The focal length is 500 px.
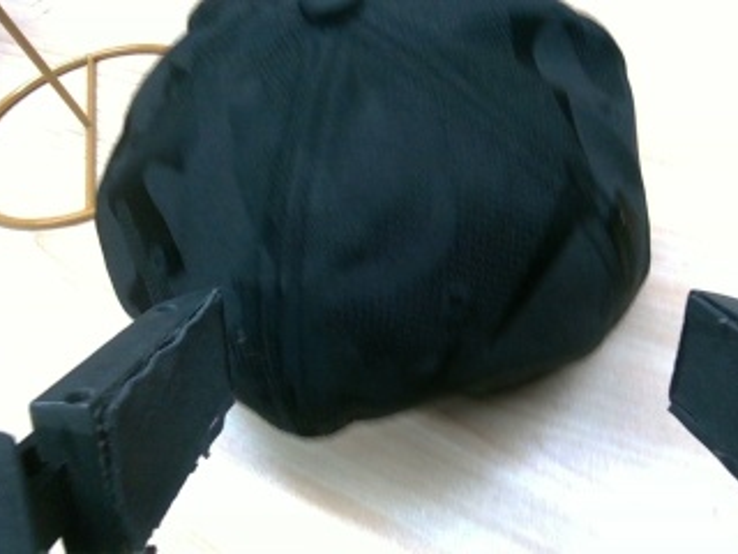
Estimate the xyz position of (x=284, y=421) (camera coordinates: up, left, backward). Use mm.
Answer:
(-40, 23, -142)

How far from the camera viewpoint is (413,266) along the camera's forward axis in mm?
127

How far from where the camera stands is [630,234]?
5.84 inches

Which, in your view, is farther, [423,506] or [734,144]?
[734,144]

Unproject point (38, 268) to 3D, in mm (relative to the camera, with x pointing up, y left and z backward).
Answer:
(4, 166, -264)

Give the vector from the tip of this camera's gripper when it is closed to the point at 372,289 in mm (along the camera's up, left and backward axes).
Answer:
(3, 16, -16)

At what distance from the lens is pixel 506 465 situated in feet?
0.589

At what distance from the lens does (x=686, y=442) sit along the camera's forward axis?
174 millimetres

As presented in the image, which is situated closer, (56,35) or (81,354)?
(81,354)

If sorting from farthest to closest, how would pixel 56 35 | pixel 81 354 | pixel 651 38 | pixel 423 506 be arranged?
1. pixel 56 35
2. pixel 651 38
3. pixel 81 354
4. pixel 423 506

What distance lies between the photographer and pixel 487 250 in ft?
0.426

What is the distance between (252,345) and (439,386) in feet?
0.184

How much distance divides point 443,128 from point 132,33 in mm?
354

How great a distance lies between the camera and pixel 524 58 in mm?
138

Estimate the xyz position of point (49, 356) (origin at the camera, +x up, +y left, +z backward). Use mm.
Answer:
(-36, 144, -236)

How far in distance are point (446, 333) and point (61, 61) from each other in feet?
1.269

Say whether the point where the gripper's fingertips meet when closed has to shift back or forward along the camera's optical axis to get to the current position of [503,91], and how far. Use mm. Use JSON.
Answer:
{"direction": "forward", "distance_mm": 22}

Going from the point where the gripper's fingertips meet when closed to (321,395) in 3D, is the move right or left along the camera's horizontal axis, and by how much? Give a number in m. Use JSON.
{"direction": "left", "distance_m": 0.030}

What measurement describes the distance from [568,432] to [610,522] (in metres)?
0.032

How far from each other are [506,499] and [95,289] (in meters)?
0.209

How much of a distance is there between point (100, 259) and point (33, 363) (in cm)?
5.6

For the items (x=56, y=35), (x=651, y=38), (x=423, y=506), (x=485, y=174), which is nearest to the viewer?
(x=485, y=174)

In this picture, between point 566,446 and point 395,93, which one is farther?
point 566,446

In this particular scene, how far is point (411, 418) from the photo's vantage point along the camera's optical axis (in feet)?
0.638

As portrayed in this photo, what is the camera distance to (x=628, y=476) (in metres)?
0.171

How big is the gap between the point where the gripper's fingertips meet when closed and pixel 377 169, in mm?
39

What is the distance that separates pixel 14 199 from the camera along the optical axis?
0.295m
